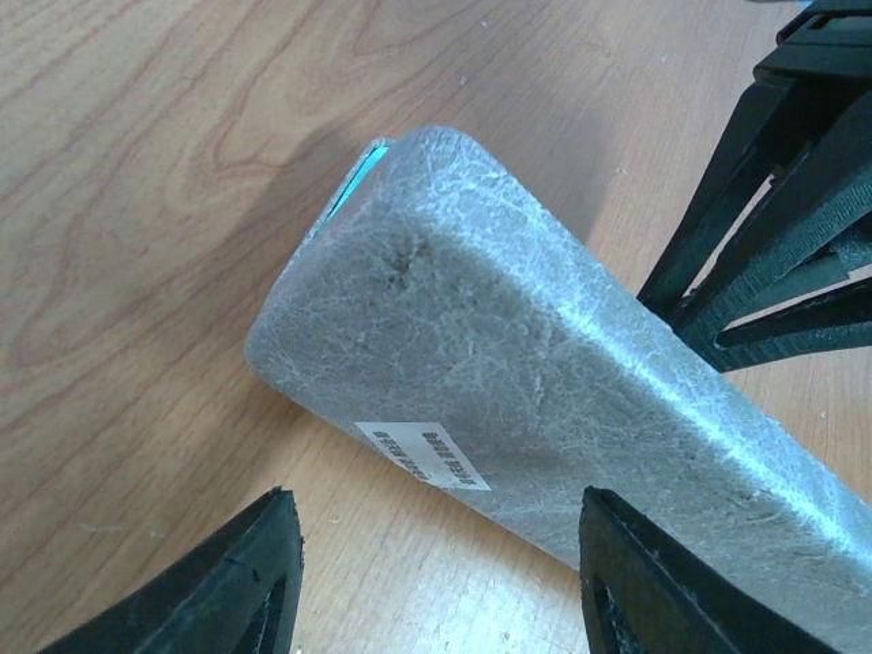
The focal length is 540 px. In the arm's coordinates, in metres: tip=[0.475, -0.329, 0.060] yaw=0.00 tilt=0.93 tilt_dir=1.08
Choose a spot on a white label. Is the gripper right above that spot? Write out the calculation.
White label: pixel (423, 448)
Going straight down, the gripper lands at: (342, 524)
Gap right in the picture ~ 0.006 m
Gap up in the picture ~ 0.016 m
Picture right, in the arm's axes = (cos(yaw), sin(yaw)) = (cos(0.00), sin(0.00)) = (1.000, 0.000)
Picture up, in the arm's axes = (-sin(yaw), cos(yaw)) = (0.000, 1.000)
Move = gap right * picture right + gap up * picture up = 0.006 * (1.000, 0.000) + 0.016 * (0.000, 1.000) = (0.006, 0.016) m
New position = tip + move = (0.475, -0.329) + (0.006, 0.016) = (0.481, -0.313) m
Distance to move = sqrt(0.006**2 + 0.016**2) = 0.017 m
Lined up (within 0.02 m)? 0.017 < 0.02, so yes
